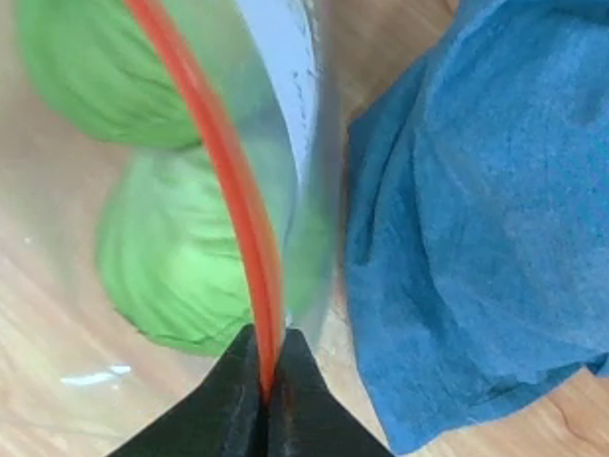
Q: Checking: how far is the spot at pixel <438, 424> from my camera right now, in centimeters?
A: I'd estimate 36.2 centimeters.
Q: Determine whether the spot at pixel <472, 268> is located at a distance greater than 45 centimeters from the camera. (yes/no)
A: no
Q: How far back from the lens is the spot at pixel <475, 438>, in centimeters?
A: It's roughly 38.1 centimeters from the lens.
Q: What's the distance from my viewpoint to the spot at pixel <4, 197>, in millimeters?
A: I'd say 361 millimeters.
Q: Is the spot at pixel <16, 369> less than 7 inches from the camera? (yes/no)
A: no
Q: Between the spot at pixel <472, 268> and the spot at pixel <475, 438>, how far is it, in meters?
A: I get 0.116 meters.
